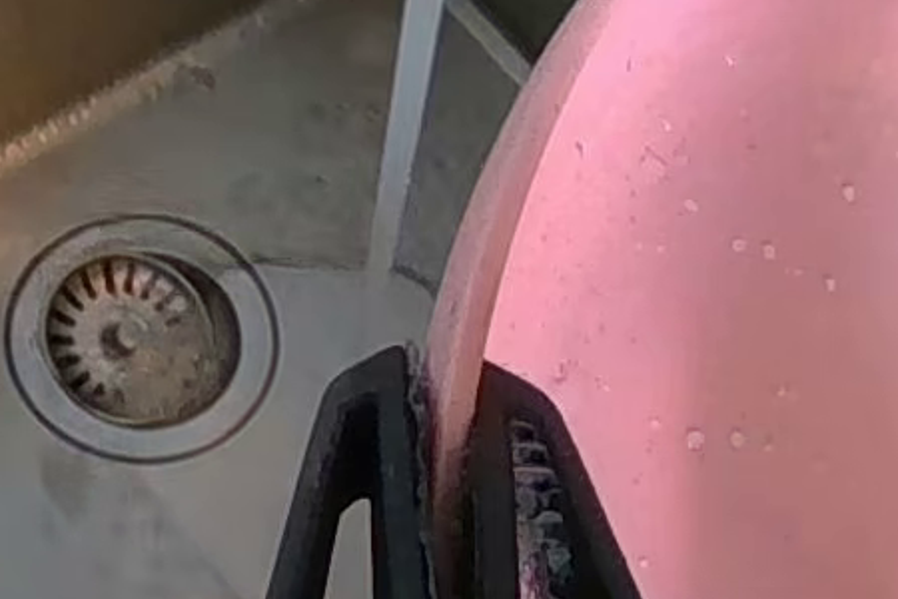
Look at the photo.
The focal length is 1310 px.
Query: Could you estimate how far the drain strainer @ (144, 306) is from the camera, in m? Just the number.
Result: 0.579
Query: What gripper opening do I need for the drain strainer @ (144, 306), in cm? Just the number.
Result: 11.6
